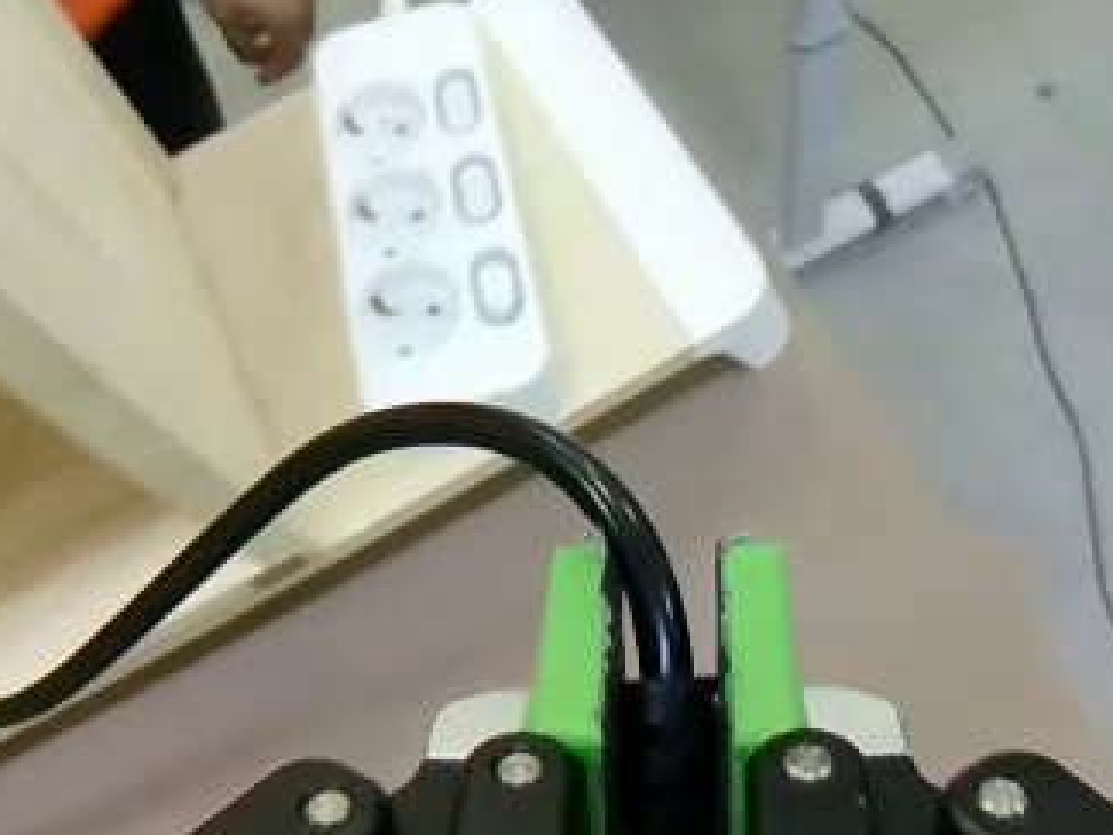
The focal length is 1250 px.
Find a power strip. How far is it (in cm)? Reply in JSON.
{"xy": [441, 221], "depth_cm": 45.5}
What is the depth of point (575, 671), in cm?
12.0
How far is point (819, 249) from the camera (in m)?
1.507
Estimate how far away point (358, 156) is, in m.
0.479
